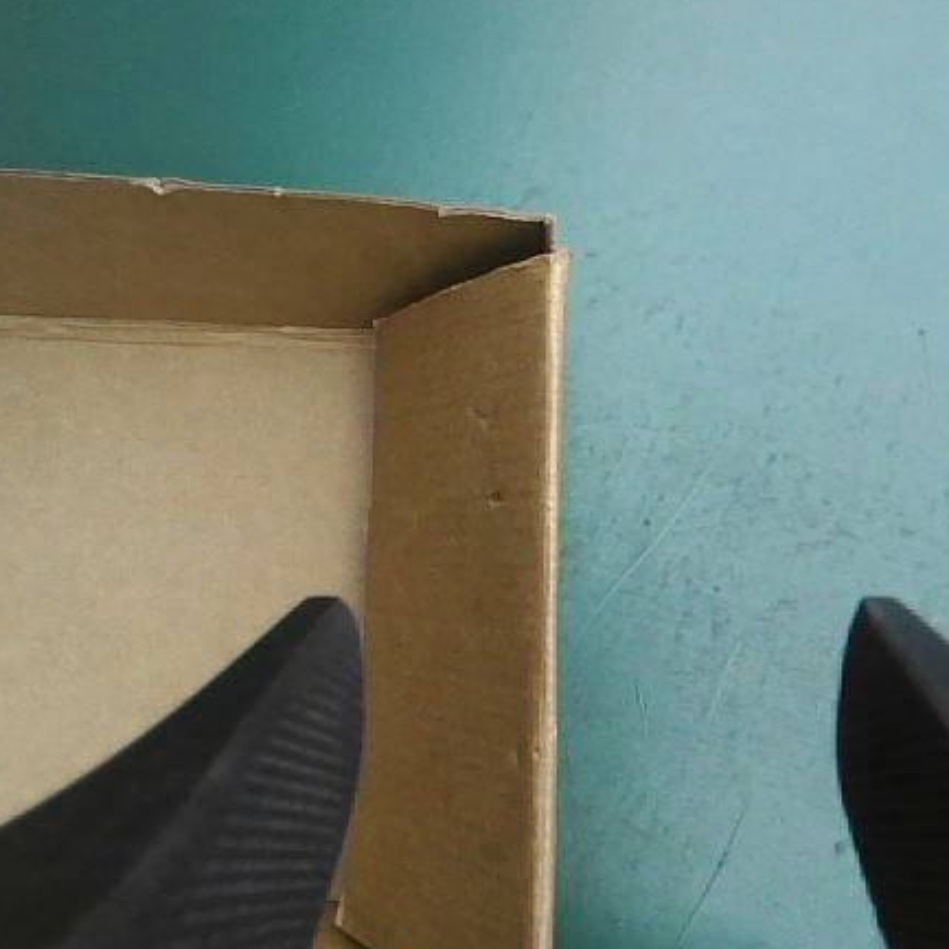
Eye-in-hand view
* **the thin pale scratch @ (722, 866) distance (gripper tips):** 25 cm
